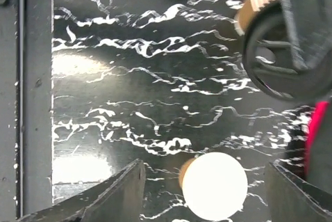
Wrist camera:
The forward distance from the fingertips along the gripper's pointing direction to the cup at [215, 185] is 9.6 centimetres.
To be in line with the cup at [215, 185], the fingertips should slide 1.3 centimetres to the right.
